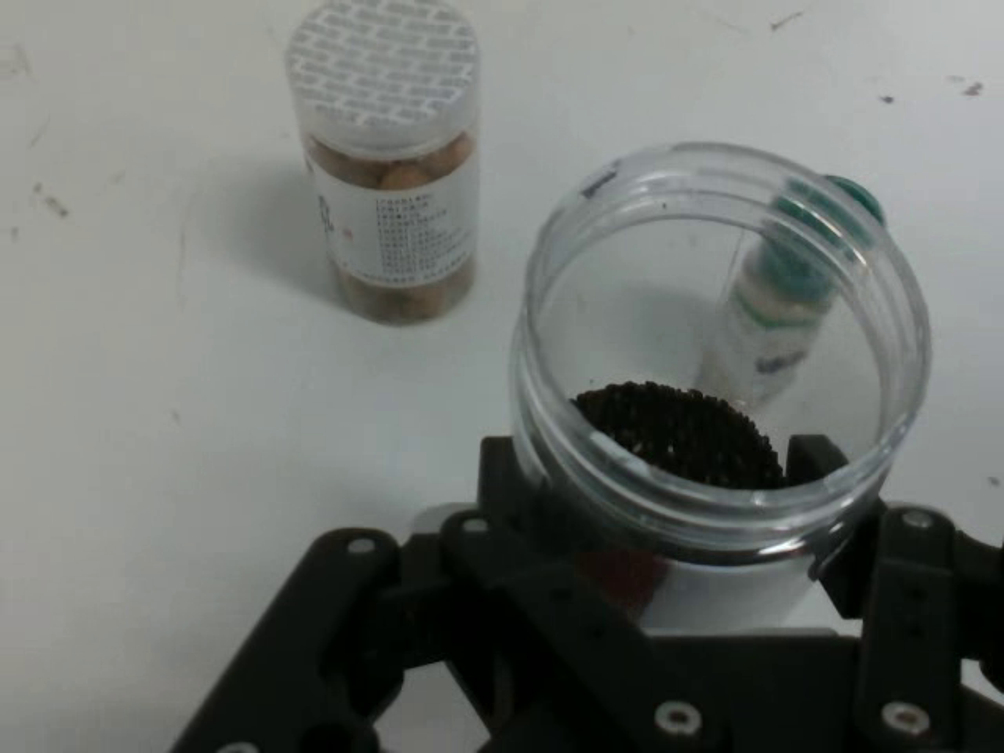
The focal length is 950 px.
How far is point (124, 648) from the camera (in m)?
0.34
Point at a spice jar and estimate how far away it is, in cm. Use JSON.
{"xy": [381, 71], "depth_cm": 31.2}
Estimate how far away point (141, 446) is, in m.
0.38
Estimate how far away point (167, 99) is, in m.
0.46
